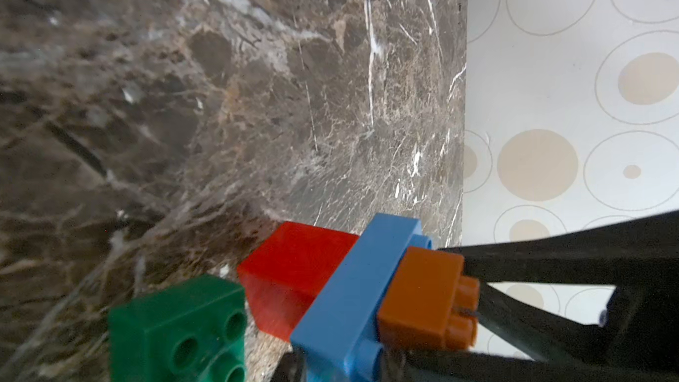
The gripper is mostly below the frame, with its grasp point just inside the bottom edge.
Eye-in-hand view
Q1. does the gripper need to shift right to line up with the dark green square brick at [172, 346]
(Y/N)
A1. N

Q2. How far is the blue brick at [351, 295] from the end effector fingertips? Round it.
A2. 2 centimeters

